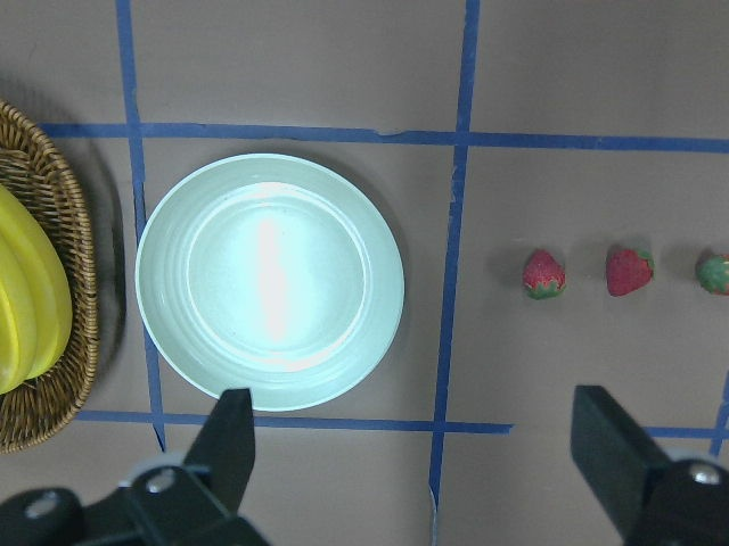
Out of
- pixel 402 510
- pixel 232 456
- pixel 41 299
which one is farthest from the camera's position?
pixel 402 510

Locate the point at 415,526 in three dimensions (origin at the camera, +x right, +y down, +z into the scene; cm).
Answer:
(3.8, 22.8, 47.6)

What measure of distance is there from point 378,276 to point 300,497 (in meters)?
0.218

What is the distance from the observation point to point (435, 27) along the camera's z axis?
36.4cm

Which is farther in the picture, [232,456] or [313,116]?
[313,116]

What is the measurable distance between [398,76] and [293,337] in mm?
210

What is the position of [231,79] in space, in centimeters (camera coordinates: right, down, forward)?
(-9.9, -13.6, 37.3)

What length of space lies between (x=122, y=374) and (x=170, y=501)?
0.385 meters

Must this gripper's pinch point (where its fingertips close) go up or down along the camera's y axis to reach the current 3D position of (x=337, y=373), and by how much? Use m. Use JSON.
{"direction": "down", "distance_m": 0.041}

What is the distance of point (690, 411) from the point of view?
44.3 centimetres

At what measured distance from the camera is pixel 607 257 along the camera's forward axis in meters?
0.408

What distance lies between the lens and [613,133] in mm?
382

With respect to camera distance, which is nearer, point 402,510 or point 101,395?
point 101,395

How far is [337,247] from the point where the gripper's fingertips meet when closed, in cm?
25.0

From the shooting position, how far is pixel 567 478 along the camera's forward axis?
18.17 inches

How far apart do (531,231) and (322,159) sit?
16.5 cm

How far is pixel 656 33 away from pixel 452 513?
413 mm

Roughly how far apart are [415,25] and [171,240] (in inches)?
9.08

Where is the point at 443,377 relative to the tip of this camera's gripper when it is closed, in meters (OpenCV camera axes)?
(0.046, 0.048, 0.276)

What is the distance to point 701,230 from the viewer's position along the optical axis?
1.318 feet

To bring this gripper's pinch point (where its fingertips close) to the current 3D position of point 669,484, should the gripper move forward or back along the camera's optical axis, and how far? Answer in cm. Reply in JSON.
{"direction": "back", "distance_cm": 5.9}

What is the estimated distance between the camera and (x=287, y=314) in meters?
0.414

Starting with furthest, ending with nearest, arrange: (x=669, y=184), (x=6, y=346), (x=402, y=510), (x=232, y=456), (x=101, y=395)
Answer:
1. (x=402, y=510)
2. (x=101, y=395)
3. (x=669, y=184)
4. (x=6, y=346)
5. (x=232, y=456)

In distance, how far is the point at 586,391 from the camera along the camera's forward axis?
0.453ft

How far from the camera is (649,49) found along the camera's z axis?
1.204 feet

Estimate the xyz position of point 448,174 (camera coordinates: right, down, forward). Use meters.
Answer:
(0.055, -0.072, 0.391)

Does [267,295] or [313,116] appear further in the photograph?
[267,295]
